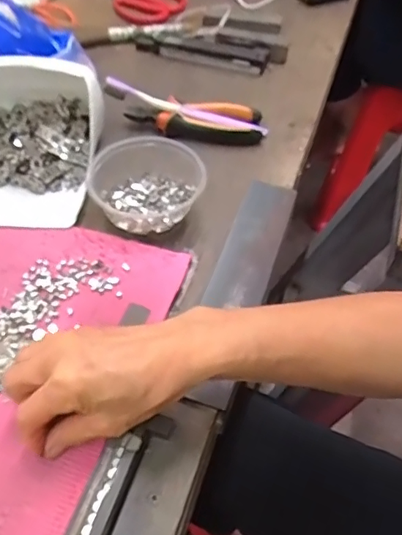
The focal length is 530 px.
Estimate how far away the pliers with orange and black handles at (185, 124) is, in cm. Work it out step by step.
Endpoints: (124, 111), (260, 120)
Physical span ≈ 15.1 cm
Span in pixels = √((260 - 124)² + (120 - 111)²) = 136 px
Depth = focal length × physical span / span in pixels = 530 × 15.1 / 136 = 58.8 cm
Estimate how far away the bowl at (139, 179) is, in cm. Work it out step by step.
Endpoints: (86, 182), (206, 182)
Physical span ≈ 11.4 cm
Span in pixels = 206 - 86 = 120 px
Depth = focal length × physical span / span in pixels = 530 × 11.4 / 120 = 50.4 cm
